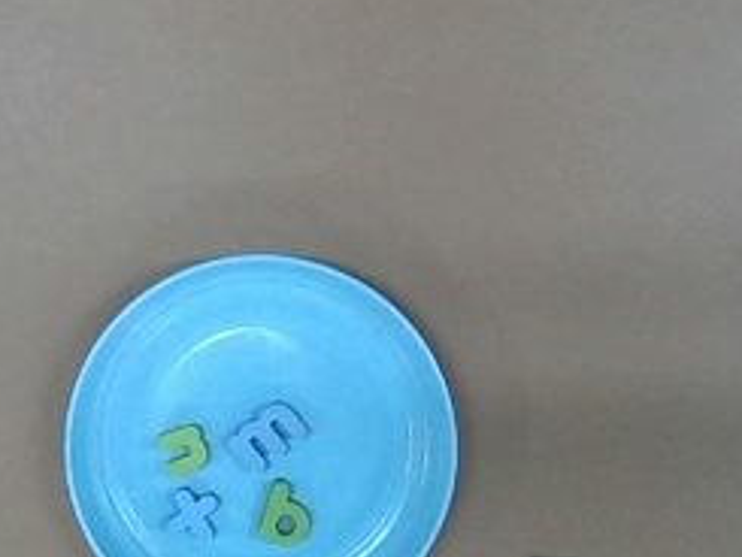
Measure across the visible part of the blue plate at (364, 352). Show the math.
Physical span: about 20.1 cm
Opposite edges: (65, 449), (458, 449)
Apparent span = 458 - 65 = 393 px
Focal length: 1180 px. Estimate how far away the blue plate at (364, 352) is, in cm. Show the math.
Depth = focal length * physical span / apparent span = 1180 * 20.1 / 393 = 60.4 cm
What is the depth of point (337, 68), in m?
0.62
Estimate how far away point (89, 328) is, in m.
0.62
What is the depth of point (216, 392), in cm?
61.7
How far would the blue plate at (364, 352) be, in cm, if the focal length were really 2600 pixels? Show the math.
Depth = focal length * physical span / apparent span = 2600 * 20.1 / 393 = 133.0 cm
